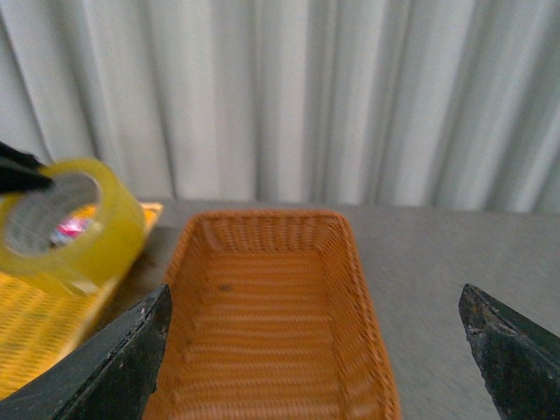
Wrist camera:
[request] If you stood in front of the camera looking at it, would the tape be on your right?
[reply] Yes.
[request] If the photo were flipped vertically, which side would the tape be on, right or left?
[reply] Left.
